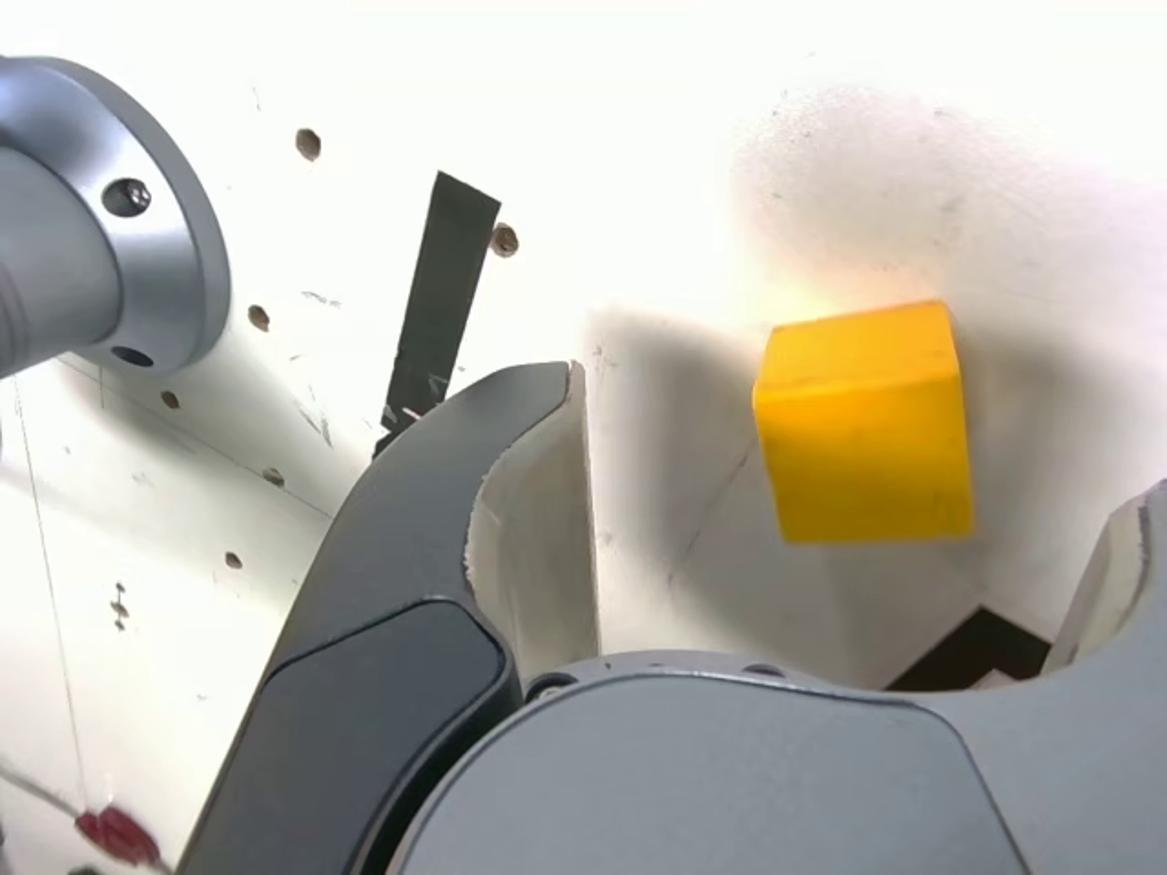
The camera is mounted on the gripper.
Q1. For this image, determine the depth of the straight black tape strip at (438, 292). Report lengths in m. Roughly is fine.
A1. 0.21 m.

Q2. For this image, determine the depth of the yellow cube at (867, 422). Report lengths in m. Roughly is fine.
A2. 0.15 m.

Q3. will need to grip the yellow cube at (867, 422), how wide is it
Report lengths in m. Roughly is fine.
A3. 0.04 m.

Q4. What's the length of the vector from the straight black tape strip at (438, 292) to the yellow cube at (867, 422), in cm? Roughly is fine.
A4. 13 cm.

